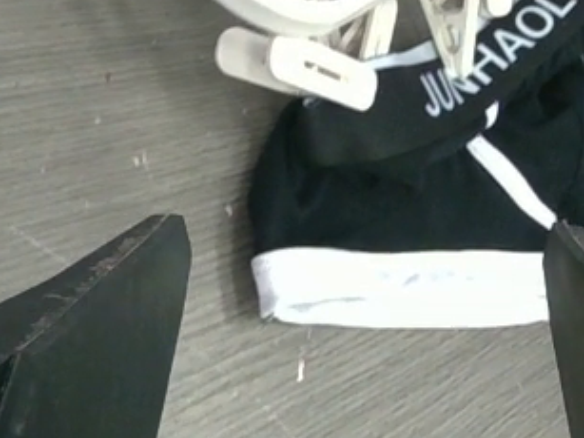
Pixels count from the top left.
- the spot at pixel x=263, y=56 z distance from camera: 24.8 centimeters
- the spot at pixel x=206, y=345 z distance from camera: 25.9 centimeters
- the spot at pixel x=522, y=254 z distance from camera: 34.2 centimeters
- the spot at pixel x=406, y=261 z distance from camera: 30.5 centimeters
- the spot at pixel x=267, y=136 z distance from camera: 29.0 centimeters
